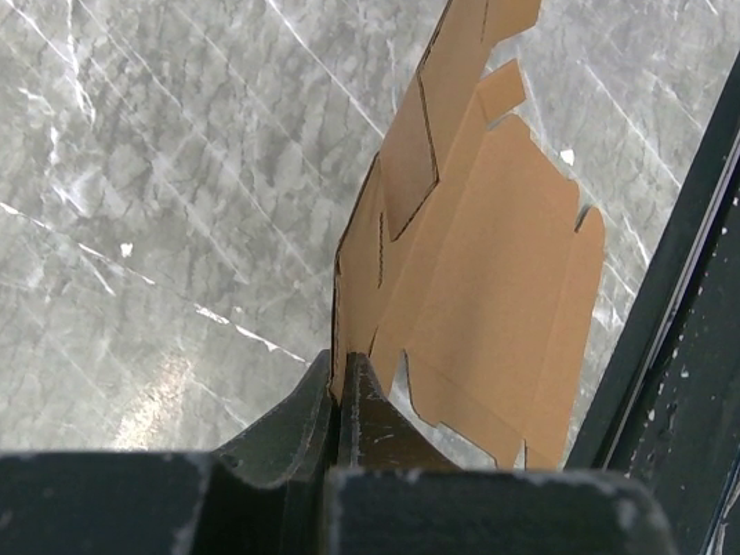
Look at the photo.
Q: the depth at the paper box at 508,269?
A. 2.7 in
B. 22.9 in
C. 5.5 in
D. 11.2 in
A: D.
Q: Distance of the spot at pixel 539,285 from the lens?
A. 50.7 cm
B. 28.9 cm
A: B.
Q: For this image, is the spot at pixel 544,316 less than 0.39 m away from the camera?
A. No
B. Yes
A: B.
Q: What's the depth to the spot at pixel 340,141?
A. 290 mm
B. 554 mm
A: A.
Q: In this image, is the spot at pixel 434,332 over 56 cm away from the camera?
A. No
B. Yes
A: A.
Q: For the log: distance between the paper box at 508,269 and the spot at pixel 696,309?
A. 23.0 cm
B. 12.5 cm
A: B.
